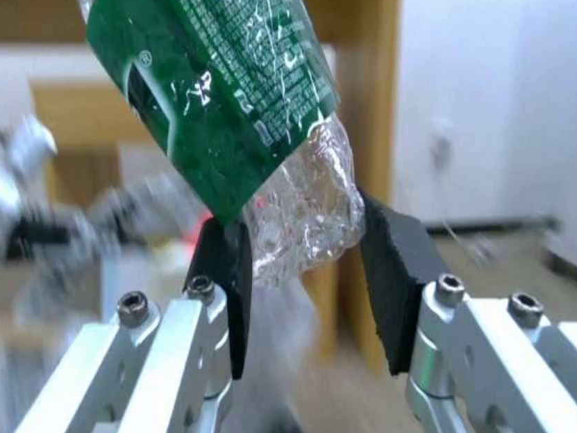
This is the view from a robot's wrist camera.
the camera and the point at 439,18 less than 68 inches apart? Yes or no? Yes.
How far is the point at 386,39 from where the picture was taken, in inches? Approximately 26.2 inches.
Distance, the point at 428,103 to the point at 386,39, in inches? Approximately 32.3 inches.
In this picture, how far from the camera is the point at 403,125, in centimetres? Approximately 139.6 centimetres.
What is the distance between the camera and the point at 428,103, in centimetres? Approximately 138.9 centimetres.
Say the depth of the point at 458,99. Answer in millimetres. Approximately 1392 millimetres.
